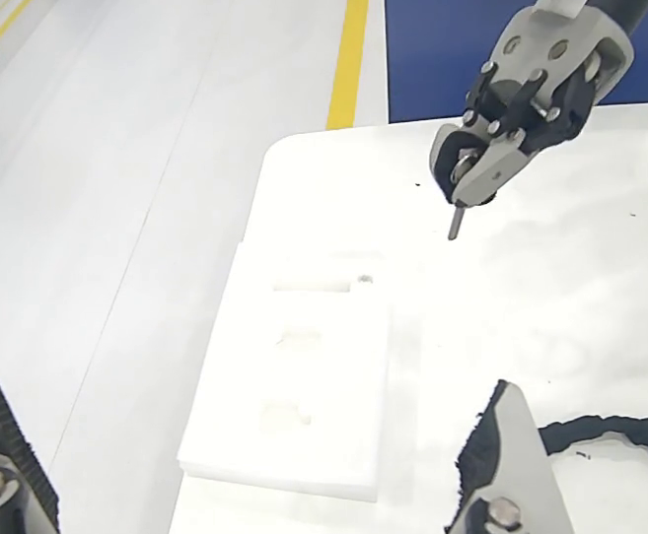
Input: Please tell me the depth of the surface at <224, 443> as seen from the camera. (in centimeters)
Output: 44.2
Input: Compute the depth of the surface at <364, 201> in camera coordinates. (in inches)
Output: 27.8
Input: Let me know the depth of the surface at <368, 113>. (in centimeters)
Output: 190.1
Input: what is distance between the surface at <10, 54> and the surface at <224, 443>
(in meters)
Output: 3.483
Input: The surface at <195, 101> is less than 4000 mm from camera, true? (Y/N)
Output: Y
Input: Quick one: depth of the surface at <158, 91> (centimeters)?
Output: 227.2
